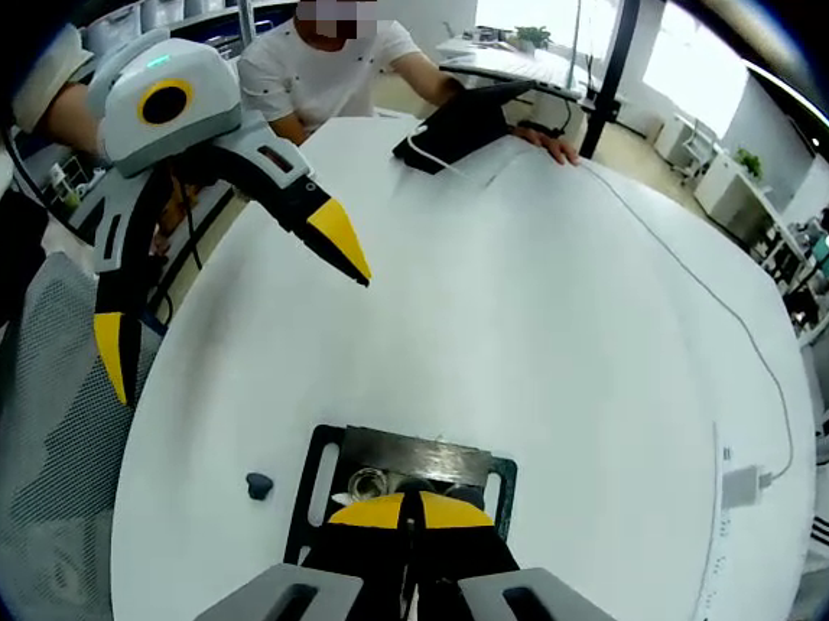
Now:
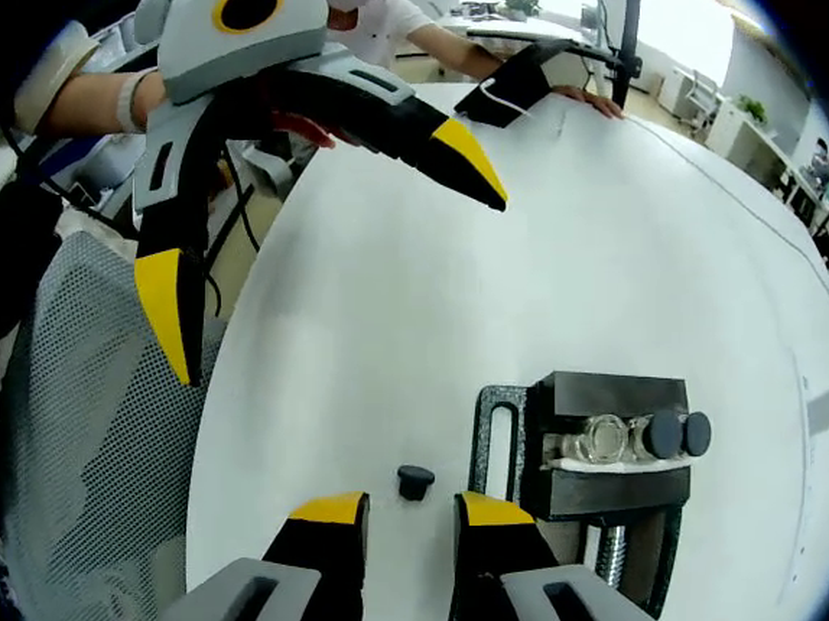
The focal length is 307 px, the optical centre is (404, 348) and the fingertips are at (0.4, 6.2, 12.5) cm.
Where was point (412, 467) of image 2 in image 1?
[257, 475]
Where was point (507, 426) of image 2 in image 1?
[334, 458]
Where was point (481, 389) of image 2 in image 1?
[317, 426]
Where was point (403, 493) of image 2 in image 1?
[250, 494]
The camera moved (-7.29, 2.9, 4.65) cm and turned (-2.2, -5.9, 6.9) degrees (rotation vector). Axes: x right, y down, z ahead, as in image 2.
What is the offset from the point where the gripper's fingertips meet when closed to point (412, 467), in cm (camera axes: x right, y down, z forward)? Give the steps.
In image 1: (257, 475)
Lens distortion: too large to triangulate
Depth by eye ≈ 14.8 cm
Right of the camera ≈ 0.4 cm
Down from the camera ≈ 6.1 cm
From the fingertips = (right, down, depth) - fingertips = (0.4, 6.1, 14.8) - (0.4, 6.2, 12.5) = (0.0, -0.1, 2.3) cm
Between the fingers? no
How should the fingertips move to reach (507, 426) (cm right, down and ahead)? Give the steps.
In image 1: (334, 458)
Lens distortion: too large to triangulate
Depth by eye ≈ 15.2 cm
Right of the camera ≈ 5.5 cm
Down from the camera ≈ 4.1 cm
From the fingertips = (right, down, depth) - fingertips = (5.5, 4.1, 15.2) - (0.4, 6.2, 12.5) = (5.1, -2.1, 2.7) cm
Between the fingers? no
